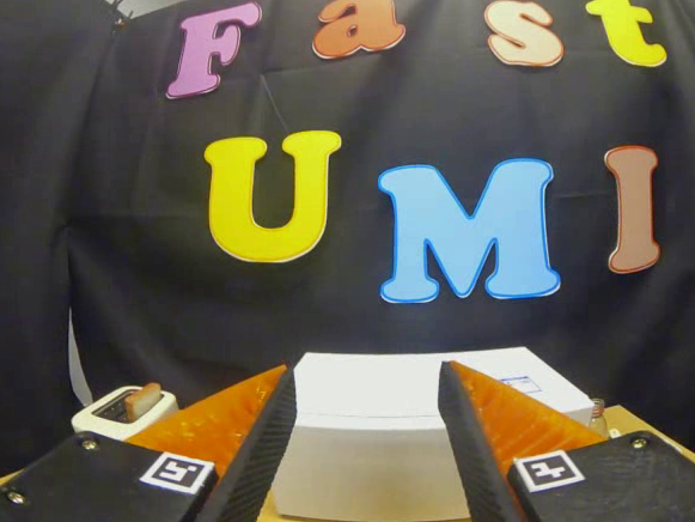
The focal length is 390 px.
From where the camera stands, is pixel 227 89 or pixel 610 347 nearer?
pixel 610 347

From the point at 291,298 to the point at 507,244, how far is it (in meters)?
0.44

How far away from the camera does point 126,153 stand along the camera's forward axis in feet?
2.85

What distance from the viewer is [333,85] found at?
2.596 ft

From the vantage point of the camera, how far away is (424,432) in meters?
0.41

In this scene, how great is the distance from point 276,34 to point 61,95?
652 millimetres

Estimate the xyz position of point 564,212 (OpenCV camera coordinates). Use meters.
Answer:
(0.421, -0.098, 0.677)

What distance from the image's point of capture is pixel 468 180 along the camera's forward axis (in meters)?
0.71

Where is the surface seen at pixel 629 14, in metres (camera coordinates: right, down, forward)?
(0.765, -0.734, 0.639)

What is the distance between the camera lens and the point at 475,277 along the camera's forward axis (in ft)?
2.33

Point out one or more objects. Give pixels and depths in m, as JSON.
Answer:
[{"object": "white toaster", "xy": [126, 408], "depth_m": 0.567}, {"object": "white microwave", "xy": [371, 444], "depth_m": 0.421}]

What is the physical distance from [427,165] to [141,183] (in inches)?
26.77

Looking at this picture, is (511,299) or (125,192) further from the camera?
(125,192)

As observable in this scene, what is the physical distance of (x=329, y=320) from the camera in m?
0.78

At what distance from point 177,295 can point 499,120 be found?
833mm

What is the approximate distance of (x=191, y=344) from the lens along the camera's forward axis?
33.47 inches

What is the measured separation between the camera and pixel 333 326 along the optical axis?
0.78 m

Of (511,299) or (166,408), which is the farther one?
(511,299)
